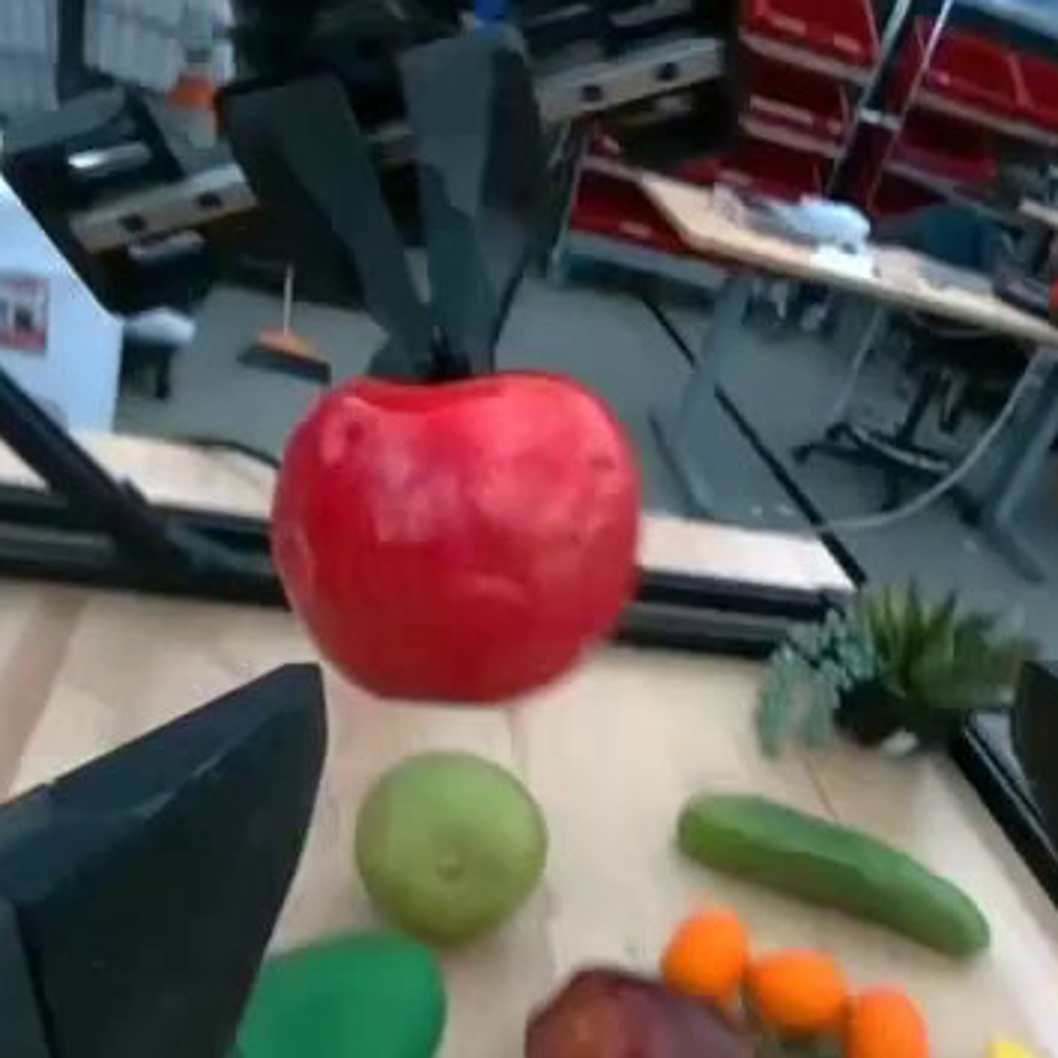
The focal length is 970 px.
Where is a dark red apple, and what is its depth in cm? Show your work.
Pixel: (455, 503)
Endpoints: (273, 537), (635, 537)
Size in pixels = 635 - 273 = 362 px
Physical size ~ 7.1 cm
Depth = focal length * physical size / size in pixels = 970 * 7.1 / 362 = 19.0 cm
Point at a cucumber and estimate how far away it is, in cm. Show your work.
Pixel: (793, 853)
Endpoints: (682, 812), (985, 923)
Size in pixels = sqrt((985 - 682)**2 + (923 - 812)**2) = 323 px
Physical size ~ 16.0 cm
Depth = focal length * physical size / size in pixels = 970 * 16.0 / 323 = 48.0 cm
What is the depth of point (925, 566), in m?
2.894
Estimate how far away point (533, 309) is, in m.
3.946
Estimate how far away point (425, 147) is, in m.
0.213
